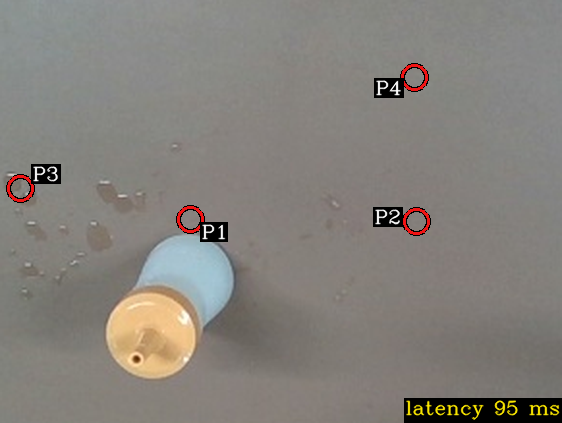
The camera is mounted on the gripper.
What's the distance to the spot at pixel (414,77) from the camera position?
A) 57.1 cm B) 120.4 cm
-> A
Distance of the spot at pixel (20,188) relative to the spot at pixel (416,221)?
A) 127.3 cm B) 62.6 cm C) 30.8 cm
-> C
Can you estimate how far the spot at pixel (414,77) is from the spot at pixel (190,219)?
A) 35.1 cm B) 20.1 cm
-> B
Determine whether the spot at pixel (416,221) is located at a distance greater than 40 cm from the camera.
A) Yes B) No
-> A
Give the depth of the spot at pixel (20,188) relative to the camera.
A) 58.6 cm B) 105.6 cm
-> A
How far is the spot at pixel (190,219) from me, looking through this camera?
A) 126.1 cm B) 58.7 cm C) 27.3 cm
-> B
